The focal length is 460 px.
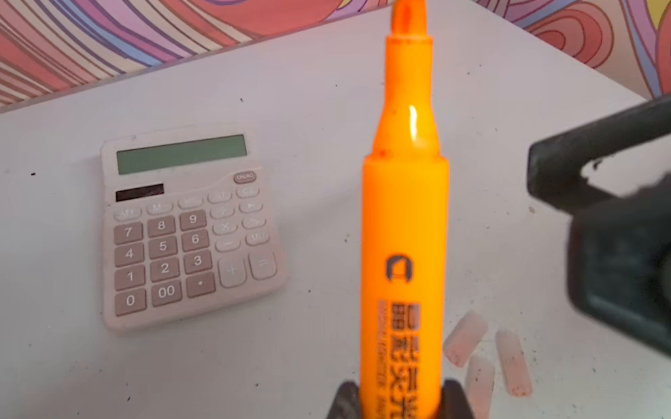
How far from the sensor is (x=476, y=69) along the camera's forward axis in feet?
1.91

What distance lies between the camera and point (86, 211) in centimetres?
39.5

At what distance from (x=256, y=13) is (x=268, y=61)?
0.09 metres

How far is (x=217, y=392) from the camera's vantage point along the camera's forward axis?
31.0 centimetres

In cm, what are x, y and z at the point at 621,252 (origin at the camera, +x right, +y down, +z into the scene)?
(4.5, 0.6, 6.8)

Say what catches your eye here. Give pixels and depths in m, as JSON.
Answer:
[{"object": "orange pen", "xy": [404, 246], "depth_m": 0.074}]

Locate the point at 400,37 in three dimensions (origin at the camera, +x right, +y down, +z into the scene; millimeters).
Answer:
(11, -27, 73)

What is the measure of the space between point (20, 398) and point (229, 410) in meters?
0.12

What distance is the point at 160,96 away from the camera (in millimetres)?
495

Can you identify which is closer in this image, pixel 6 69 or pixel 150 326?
pixel 150 326

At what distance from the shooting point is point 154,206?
370mm

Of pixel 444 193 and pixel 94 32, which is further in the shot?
pixel 94 32

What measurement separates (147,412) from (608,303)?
294 mm

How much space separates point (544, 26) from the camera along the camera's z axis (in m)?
0.71

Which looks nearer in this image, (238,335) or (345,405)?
(345,405)

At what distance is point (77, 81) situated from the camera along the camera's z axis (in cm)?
52.5

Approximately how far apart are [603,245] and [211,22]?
1.922 feet

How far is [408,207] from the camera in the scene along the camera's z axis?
0.239 ft
